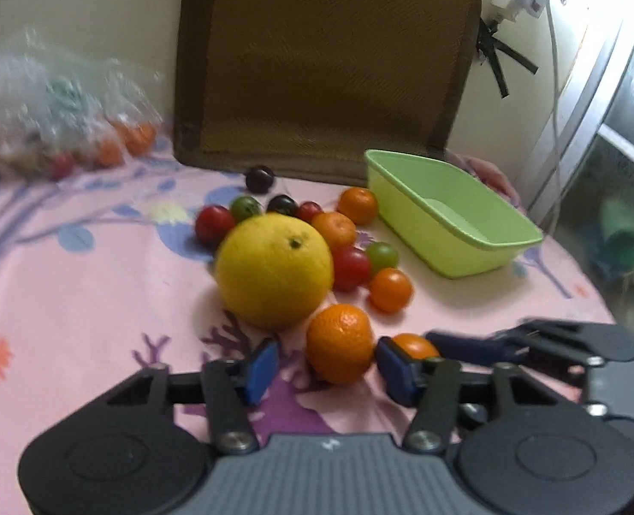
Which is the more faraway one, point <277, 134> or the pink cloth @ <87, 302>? point <277, 134>
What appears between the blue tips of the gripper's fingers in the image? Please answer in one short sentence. A round orange fruit appears between the blue fingertips.
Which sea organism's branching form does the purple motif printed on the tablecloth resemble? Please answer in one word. Coral
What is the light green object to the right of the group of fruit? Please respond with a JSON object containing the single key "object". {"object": "plastic basket"}
